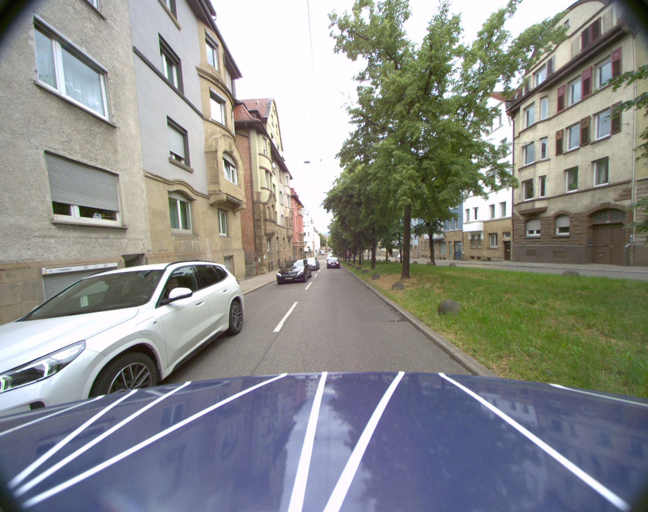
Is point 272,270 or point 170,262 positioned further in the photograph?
point 272,270

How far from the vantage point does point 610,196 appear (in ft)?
17.3

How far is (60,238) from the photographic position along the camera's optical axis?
5.64 meters

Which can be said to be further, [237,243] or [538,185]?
[538,185]

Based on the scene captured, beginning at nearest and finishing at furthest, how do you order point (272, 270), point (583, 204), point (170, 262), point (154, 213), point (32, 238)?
point (32, 238) < point (154, 213) < point (170, 262) < point (583, 204) < point (272, 270)

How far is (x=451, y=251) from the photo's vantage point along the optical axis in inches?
1320

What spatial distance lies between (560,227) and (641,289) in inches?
713

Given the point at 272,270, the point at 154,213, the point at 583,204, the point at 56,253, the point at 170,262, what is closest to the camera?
the point at 56,253

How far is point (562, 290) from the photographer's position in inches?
188

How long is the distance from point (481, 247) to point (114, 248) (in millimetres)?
31875

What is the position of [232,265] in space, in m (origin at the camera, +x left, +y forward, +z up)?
(6.28, 15.39, -0.47)

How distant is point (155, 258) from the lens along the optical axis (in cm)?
857

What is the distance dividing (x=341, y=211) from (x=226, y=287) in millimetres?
13786

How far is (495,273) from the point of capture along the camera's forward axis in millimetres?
8143

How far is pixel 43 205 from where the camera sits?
17.5 ft

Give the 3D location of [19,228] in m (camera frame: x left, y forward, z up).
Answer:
(6.60, 4.91, 0.65)

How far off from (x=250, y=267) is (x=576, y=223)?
26474mm

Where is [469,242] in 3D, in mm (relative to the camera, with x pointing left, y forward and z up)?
(-18388, 29053, 2061)

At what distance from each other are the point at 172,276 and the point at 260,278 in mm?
15835

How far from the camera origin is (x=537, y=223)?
64.1ft

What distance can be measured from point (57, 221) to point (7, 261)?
141 centimetres

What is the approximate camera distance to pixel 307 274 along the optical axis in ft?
49.0

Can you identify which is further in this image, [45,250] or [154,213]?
[154,213]
